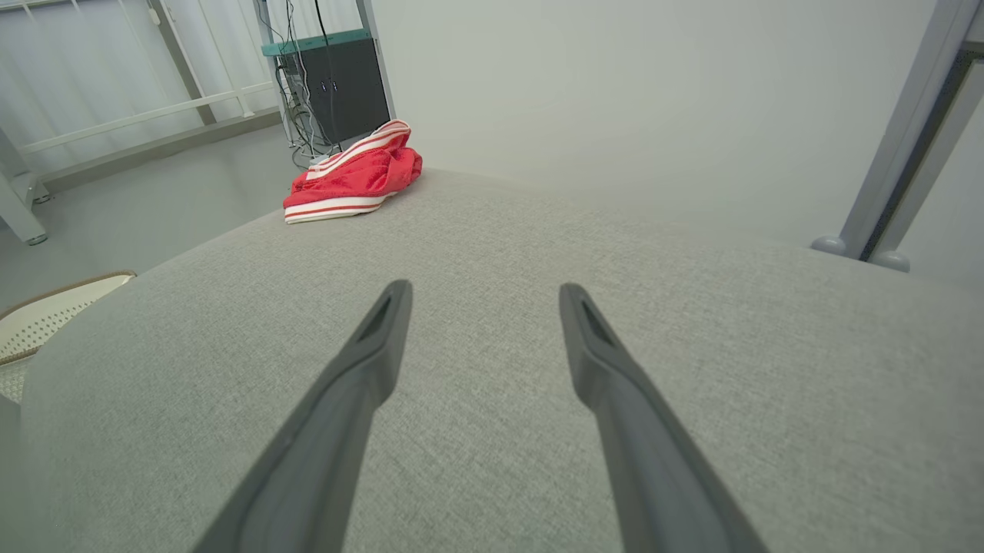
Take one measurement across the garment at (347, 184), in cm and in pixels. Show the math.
Real size ≈ 17.6 cm
Opposite edges: (285, 220), (411, 149)
Size in the image = √((411 - 285)² + (220 - 149)²) = 145 px
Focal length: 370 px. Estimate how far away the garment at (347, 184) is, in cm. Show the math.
Distance = focal length × real size / size in the image = 370 × 17.6 / 145 = 44.9 cm
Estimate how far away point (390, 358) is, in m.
0.084
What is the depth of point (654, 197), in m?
0.653
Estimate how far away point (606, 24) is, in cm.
56.5
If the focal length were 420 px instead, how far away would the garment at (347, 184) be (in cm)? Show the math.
Distance = focal length × real size / size in the image = 420 × 17.6 / 145 = 51.0 cm
